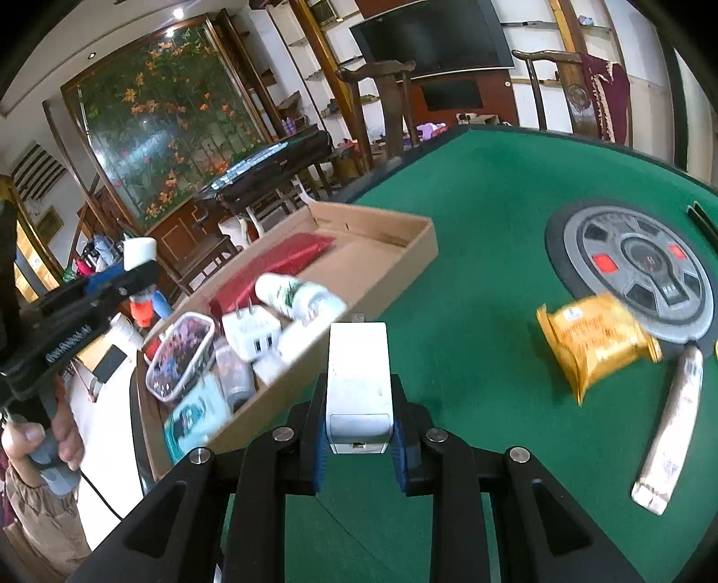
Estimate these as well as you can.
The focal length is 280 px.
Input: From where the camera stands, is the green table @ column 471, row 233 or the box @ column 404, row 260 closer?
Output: box
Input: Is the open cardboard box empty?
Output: No, it holds several items.
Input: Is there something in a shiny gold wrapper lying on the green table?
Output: Yes, there is.
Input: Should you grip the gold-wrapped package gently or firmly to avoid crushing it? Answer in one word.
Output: Gently
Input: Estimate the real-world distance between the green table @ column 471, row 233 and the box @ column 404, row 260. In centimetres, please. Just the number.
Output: 10.0
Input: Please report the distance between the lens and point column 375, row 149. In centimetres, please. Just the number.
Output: 216.7
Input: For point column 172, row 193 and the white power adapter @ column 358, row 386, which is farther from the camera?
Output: point column 172, row 193
